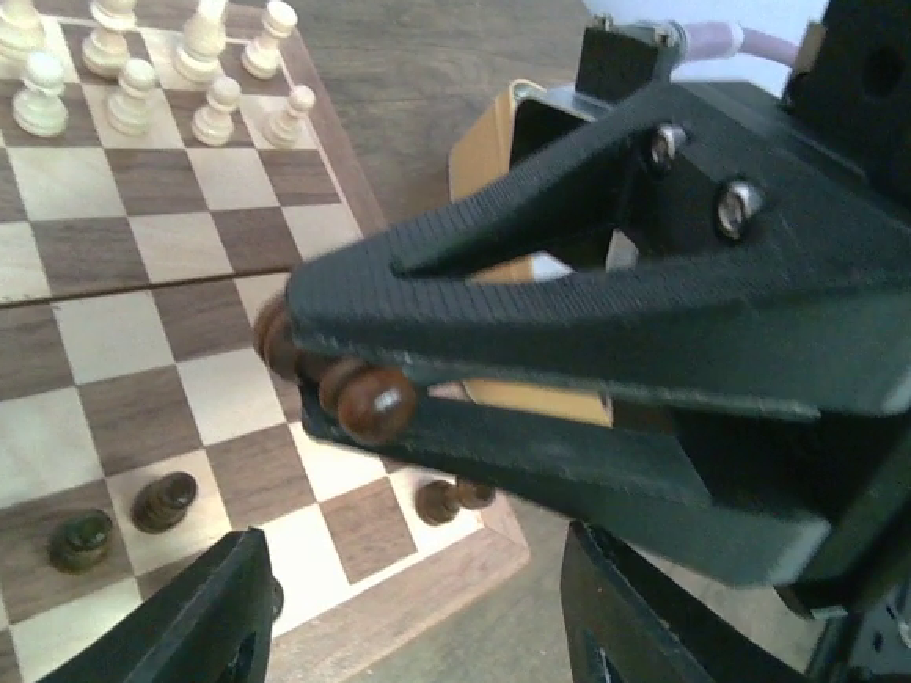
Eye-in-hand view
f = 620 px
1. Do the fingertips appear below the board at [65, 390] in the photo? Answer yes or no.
yes
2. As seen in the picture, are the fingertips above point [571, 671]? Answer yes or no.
yes
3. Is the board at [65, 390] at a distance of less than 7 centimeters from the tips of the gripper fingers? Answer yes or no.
no
